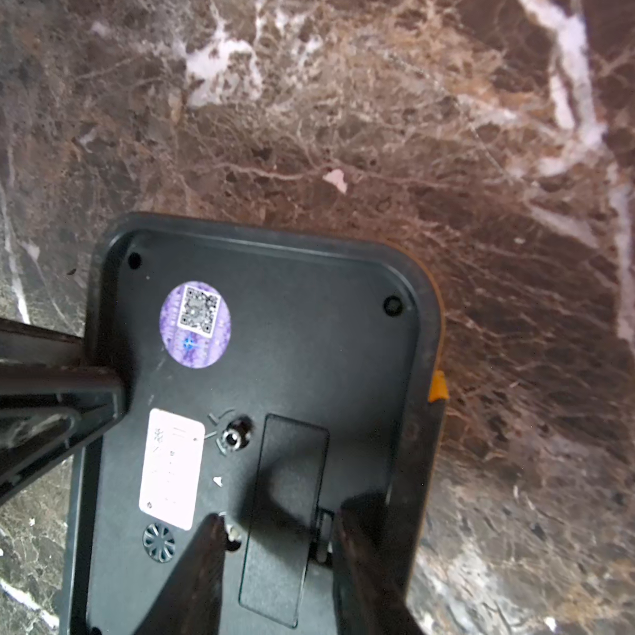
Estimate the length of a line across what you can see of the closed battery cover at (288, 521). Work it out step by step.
True span ≈ 1.7 cm
Endpoints: (252, 516), (313, 526)
Span in pixels = √((313 - 252)² + (526 - 516)²) = 62 px
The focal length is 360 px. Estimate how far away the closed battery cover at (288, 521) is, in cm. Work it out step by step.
Depth = focal length × true span / span in pixels = 360 × 1.7 / 62 = 9.9 cm
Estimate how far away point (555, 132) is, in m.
0.104
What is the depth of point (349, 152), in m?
0.121
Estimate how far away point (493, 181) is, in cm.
10.9
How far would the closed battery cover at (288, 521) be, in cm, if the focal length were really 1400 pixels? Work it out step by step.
Depth = focal length × true span / span in pixels = 1400 × 1.7 / 62 = 38.4 cm
